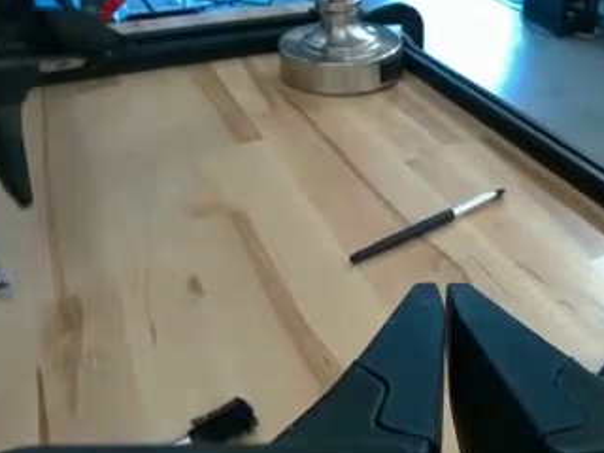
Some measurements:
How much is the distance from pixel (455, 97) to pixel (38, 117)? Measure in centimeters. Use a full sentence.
From pixel (455, 97) to pixel (38, 117) it is 37.7cm.
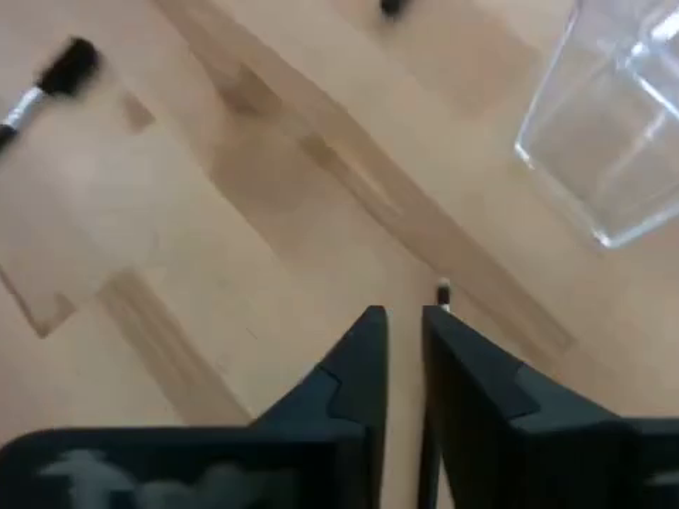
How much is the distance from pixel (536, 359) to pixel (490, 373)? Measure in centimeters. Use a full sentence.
From pixel (536, 359) to pixel (490, 373) it is 9.4cm.
